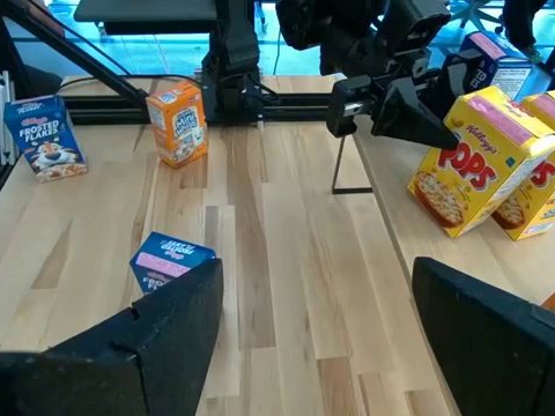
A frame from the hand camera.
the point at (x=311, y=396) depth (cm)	40
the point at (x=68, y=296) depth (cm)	47
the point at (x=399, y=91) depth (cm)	33
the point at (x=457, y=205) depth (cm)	34
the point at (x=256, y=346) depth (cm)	44
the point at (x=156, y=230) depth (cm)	55
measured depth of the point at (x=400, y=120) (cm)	35
